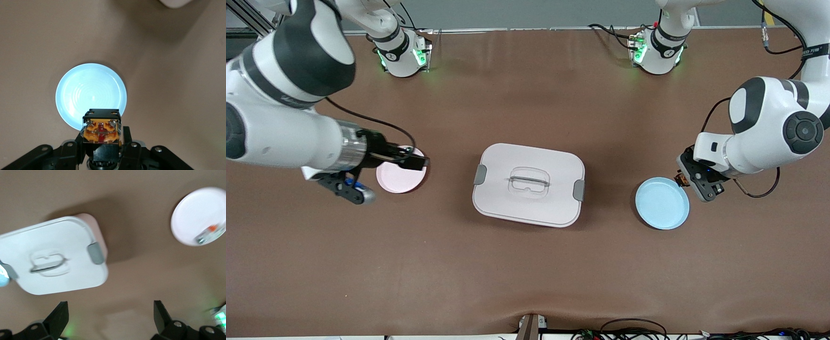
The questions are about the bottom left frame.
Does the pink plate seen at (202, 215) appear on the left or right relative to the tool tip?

Right.

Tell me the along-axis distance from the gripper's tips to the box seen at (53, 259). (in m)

0.279 metres.

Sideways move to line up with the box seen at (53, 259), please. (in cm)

Left 19.3 centimetres.

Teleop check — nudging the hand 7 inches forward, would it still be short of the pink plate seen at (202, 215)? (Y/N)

Y.

